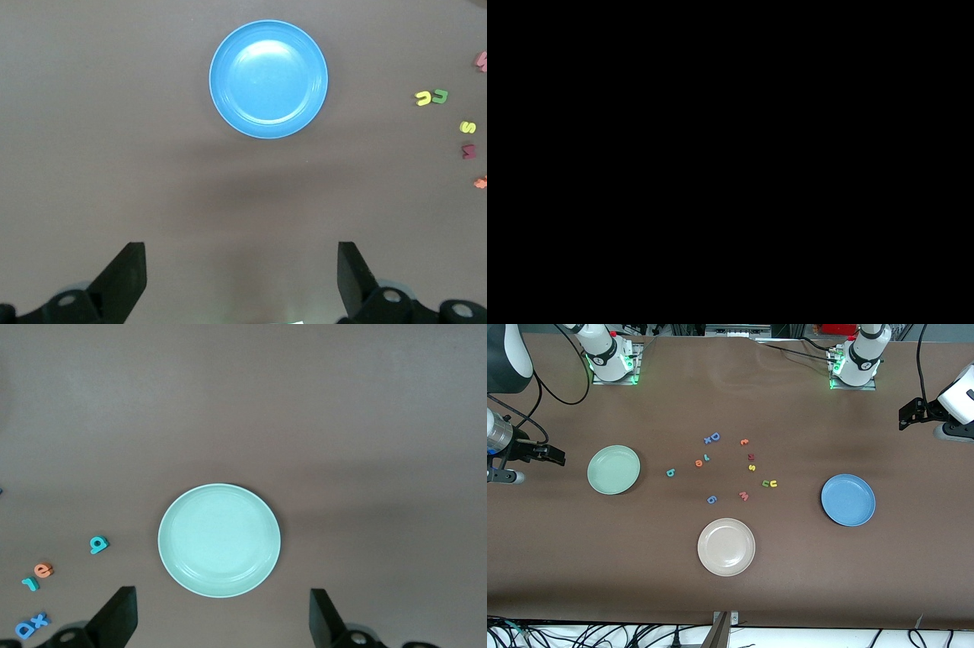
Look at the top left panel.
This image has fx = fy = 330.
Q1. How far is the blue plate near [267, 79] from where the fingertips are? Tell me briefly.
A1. About 16.6 inches.

